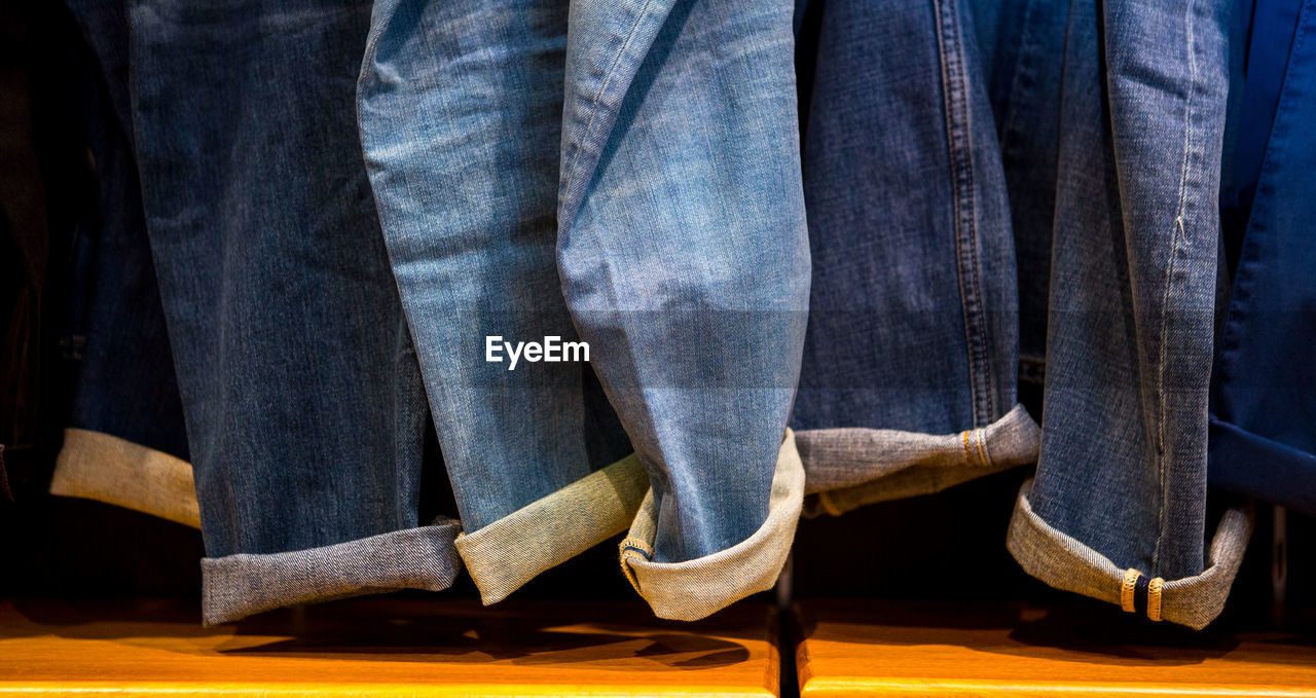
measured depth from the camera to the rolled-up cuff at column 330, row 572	79.2 centimetres
